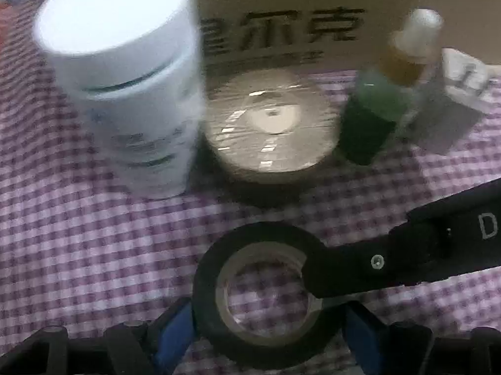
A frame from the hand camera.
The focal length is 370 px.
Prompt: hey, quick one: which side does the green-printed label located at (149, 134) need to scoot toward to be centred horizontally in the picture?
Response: Right

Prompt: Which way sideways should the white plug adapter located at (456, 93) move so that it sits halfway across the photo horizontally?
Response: Left

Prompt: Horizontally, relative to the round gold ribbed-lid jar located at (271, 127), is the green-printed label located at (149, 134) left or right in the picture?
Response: Left

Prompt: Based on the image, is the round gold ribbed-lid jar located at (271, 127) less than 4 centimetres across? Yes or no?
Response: No

